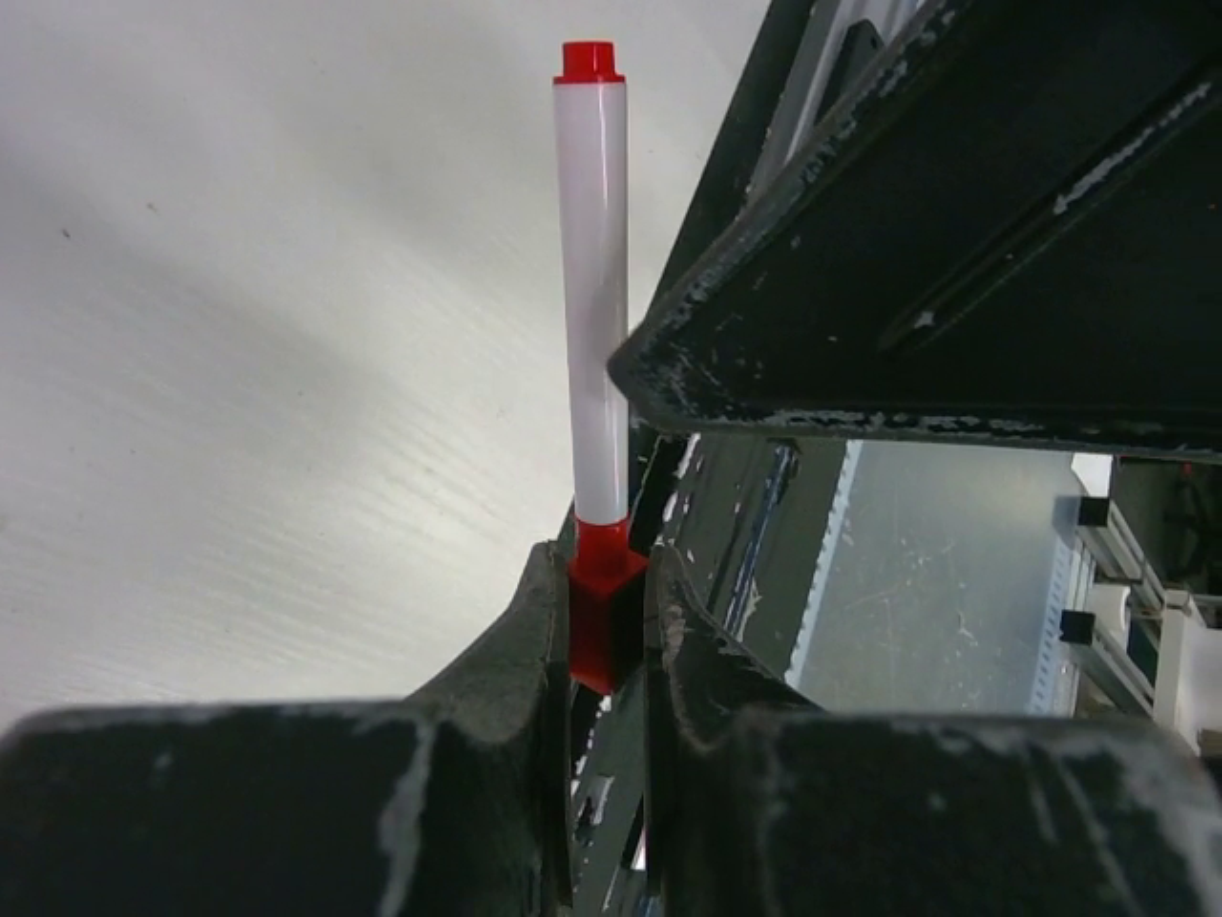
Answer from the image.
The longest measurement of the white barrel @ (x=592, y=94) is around 7.0 centimetres.
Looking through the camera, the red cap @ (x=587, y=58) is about 9.3 centimetres away.
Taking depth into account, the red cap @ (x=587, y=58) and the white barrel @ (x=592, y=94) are 0.4 centimetres apart.
